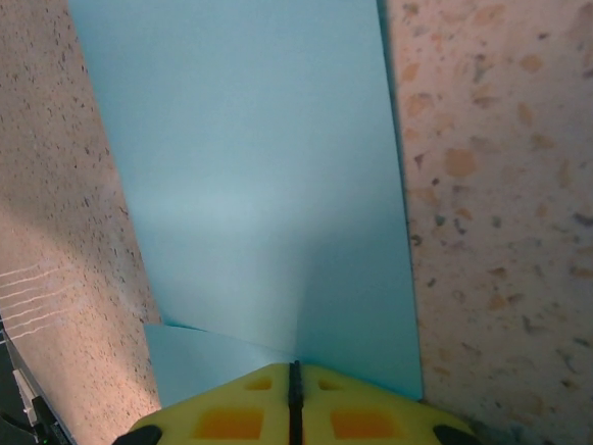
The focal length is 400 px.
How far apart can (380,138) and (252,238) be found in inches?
1.63

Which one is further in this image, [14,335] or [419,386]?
[14,335]

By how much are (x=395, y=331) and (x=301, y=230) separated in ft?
0.09

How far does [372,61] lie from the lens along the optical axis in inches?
2.44

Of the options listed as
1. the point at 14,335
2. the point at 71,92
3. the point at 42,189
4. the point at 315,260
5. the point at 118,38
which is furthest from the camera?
the point at 14,335

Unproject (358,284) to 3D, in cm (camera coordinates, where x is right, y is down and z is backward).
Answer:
(1.2, 1.1, -7.4)

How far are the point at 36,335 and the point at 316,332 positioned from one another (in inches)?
15.80

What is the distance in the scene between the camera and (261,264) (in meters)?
0.09

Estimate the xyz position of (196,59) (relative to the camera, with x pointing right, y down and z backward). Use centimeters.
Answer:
(-2.3, -3.7, -9.2)

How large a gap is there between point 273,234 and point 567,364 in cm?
5.7

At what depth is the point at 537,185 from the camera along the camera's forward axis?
5.0cm

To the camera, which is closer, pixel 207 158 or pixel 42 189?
pixel 207 158

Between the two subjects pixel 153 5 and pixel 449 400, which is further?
pixel 153 5

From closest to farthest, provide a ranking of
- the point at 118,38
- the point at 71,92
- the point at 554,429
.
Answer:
1. the point at 554,429
2. the point at 118,38
3. the point at 71,92

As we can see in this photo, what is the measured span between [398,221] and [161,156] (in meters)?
0.08

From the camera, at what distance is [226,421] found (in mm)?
69

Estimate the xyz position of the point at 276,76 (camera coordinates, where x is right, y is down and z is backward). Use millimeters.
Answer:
(-4, -28, -76)

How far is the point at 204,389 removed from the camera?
5.20 inches

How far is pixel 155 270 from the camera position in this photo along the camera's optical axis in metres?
0.14

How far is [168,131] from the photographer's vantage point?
10.8 cm

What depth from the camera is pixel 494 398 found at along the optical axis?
60 millimetres

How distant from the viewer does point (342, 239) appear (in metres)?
0.07

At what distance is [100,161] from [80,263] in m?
0.08
